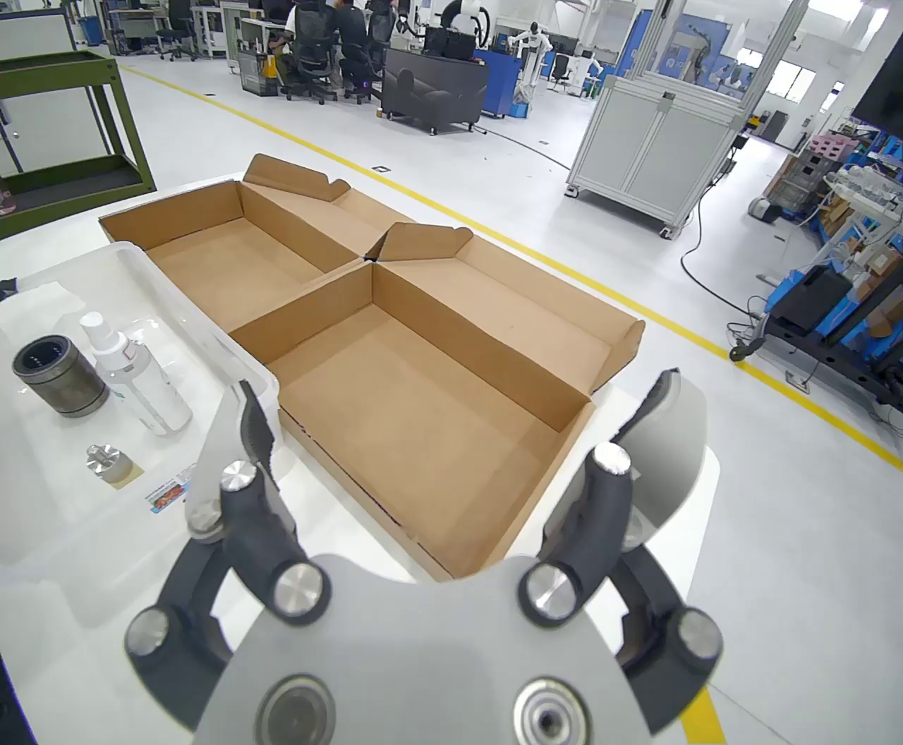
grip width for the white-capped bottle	0.040 m
